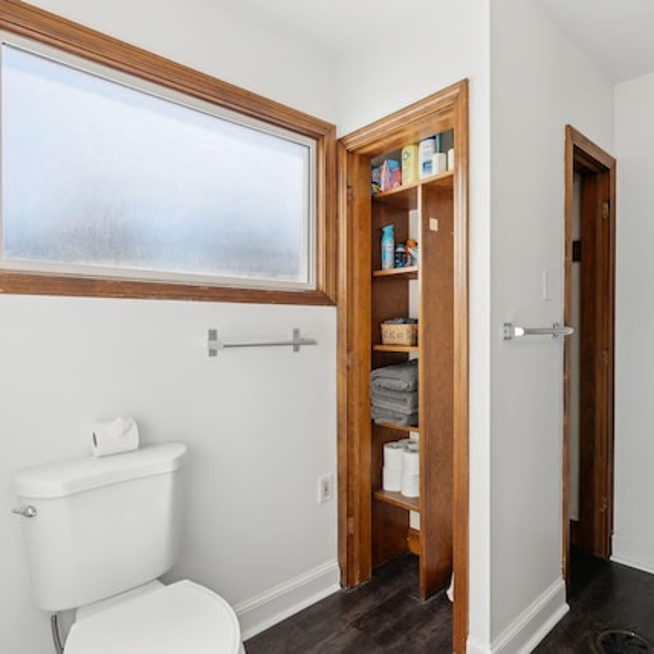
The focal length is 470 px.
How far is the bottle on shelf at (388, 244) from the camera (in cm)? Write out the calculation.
Edges: (387, 224), (387, 270)
Real size ~ 21.1 cm
Apparent size = 270 - 224 = 46 px
Depth = focal length * real size / apparent size = 470 * 21.1 / 46 = 215.6 cm
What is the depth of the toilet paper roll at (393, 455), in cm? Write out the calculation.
Edges: (393, 441), (393, 467)
Real size ~ 11.7 cm
Apparent size = 467 - 441 = 26 px
Depth = focal length * real size / apparent size = 470 * 11.7 / 26 = 211.5 cm
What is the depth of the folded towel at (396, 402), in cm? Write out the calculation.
Edges: (369, 397), (418, 403)
Real size ~ 20.8 cm
Apparent size = sqrt((418 - 369)**2 + (403 - 397)**2) = 49 px
Depth = focal length * real size / apparent size = 470 * 20.8 / 49 = 199.5 cm
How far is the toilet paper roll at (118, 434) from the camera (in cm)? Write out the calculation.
Edges: (90, 436), (139, 436)
Real size ~ 14.7 cm
Apparent size = 139 - 90 = 49 px
Depth = focal length * real size / apparent size = 470 * 14.7 / 49 = 141.0 cm
